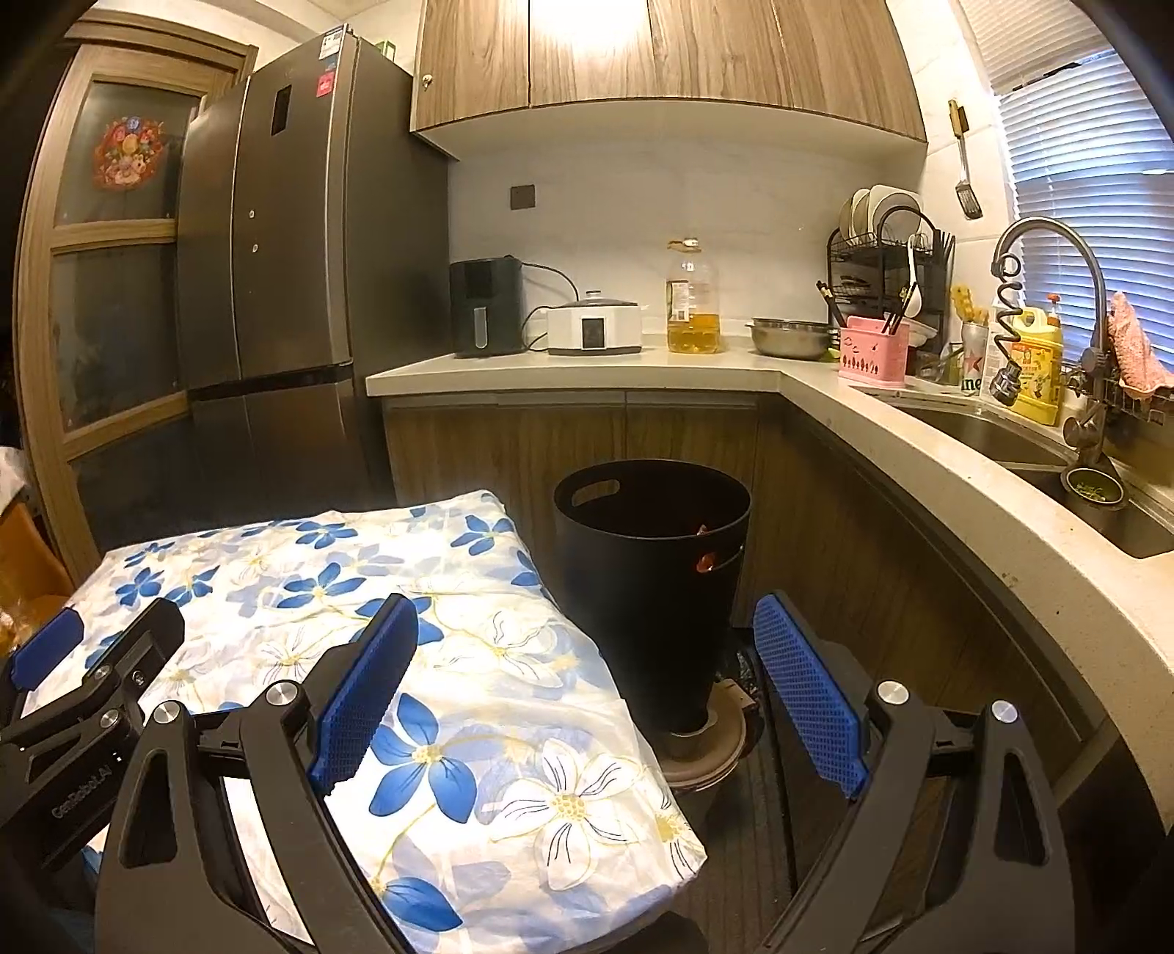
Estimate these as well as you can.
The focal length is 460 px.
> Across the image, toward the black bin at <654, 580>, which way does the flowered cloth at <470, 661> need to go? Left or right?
Right
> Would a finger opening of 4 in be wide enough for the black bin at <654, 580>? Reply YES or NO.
NO
